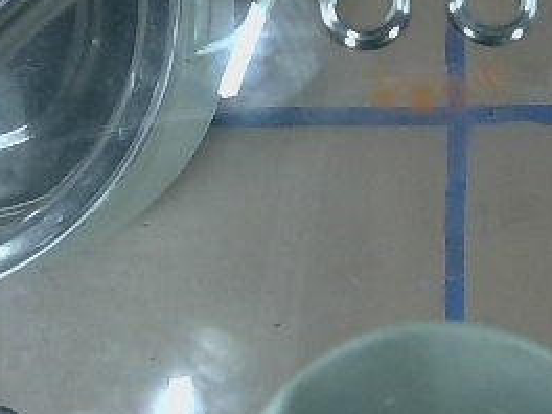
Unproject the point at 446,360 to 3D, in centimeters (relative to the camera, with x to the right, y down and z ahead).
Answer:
(2.6, 2.4, 14.9)

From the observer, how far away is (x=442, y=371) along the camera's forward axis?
0.148 m

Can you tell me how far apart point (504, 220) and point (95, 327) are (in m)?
0.204

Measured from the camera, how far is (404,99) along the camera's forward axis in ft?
1.592

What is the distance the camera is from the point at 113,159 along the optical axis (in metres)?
0.376

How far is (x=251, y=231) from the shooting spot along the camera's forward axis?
1.652 ft

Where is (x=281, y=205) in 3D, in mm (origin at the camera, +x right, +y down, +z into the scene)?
(3, -1, 505)

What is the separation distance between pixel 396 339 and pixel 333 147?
1.107 feet

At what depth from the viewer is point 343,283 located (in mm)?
494

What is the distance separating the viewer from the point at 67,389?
46.0 cm

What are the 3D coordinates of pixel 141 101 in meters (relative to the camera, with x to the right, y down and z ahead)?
(-0.050, -0.039, 0.364)

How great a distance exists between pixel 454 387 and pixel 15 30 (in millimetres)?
109

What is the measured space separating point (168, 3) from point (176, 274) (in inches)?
7.08

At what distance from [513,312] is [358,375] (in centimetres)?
35.3

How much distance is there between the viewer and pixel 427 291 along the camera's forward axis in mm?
490

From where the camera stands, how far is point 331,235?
1.615ft

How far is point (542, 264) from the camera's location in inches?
18.73

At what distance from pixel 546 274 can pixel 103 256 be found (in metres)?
0.218
